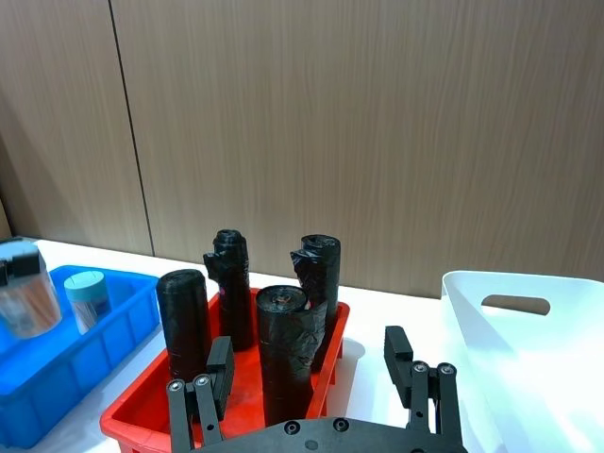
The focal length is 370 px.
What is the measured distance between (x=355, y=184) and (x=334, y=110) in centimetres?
11.5

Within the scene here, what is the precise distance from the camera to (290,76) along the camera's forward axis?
55.3 centimetres

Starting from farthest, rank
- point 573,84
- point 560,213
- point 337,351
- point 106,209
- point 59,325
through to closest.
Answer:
point 106,209, point 59,325, point 560,213, point 573,84, point 337,351

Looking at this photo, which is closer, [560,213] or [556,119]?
[556,119]

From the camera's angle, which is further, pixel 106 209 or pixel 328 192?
pixel 106 209

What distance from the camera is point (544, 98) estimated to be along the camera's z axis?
0.46 metres

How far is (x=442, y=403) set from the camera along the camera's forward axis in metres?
0.13

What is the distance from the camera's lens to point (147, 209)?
726mm

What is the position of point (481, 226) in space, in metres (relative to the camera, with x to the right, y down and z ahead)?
(0.265, -0.002, 0.541)

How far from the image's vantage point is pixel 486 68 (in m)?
0.47

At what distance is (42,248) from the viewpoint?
0.81m

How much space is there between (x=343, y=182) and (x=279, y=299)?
31.5 cm

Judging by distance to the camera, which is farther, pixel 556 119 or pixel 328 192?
pixel 328 192

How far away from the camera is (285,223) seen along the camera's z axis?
64.2 centimetres

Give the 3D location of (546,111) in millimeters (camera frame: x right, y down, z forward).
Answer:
(311, -146, 465)

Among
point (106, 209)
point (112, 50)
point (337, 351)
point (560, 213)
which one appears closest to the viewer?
point (337, 351)

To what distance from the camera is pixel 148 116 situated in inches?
25.69

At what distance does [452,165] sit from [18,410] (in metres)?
0.57

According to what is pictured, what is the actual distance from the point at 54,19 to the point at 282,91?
1.425 ft

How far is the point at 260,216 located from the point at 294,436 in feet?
1.84

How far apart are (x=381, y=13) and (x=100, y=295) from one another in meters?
0.54

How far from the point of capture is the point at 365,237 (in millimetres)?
605

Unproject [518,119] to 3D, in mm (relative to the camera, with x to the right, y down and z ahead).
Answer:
(283, -140, 478)
